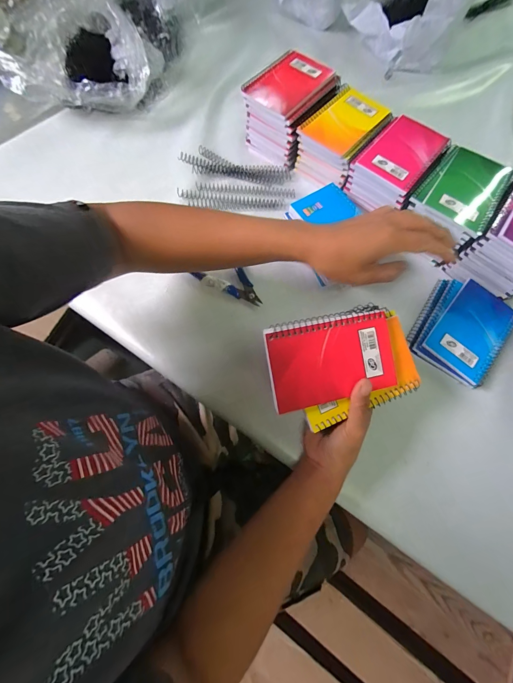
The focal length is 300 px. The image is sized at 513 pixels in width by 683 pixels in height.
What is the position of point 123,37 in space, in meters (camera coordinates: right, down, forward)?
(-0.196, -0.462, 0.439)

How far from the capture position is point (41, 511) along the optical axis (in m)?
0.223

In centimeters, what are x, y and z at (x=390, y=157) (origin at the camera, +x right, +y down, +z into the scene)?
(18.9, -25.7, 37.6)

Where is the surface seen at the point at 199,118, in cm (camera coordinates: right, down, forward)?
(-9.5, -39.5, 50.6)

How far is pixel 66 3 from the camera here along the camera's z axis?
415mm

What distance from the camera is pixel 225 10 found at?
1.899ft

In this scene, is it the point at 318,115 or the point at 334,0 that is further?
the point at 334,0

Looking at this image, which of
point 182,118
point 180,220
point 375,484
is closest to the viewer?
point 180,220

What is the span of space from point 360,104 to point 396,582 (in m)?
1.112

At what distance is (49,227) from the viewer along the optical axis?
0.249 metres

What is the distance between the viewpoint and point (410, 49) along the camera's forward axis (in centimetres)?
49.1

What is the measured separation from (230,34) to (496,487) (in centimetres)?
90.7

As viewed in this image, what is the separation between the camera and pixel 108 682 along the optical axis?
0.701ft

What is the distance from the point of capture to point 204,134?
1.659 ft

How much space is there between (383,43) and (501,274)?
20.74 inches

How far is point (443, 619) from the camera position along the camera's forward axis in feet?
2.580

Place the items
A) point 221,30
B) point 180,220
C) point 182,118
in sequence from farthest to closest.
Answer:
point 221,30 > point 182,118 > point 180,220

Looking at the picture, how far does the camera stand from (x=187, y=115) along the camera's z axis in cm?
50.6

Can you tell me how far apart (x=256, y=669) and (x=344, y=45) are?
1.463 meters

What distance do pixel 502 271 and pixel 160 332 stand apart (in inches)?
17.99

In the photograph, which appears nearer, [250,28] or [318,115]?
[318,115]

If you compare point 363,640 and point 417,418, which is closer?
point 417,418

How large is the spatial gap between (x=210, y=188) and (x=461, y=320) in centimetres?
42.4
